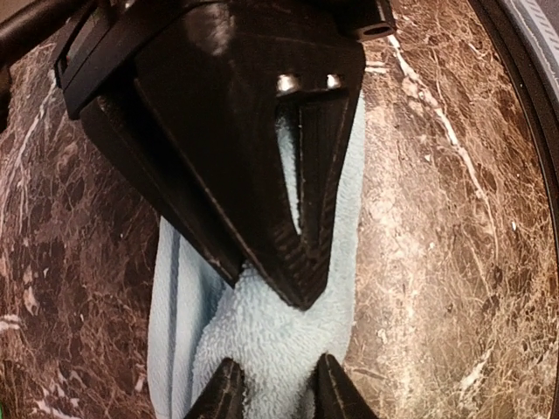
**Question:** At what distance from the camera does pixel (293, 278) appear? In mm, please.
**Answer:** 74 millimeters

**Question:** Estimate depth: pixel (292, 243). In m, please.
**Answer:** 0.071 meters

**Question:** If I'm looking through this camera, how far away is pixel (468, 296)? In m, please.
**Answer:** 0.131 meters

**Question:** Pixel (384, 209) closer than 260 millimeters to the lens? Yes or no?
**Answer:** Yes

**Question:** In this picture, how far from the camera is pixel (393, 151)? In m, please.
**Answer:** 0.147 meters

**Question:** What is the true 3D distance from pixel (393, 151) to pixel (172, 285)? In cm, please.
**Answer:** 12.6 centimeters

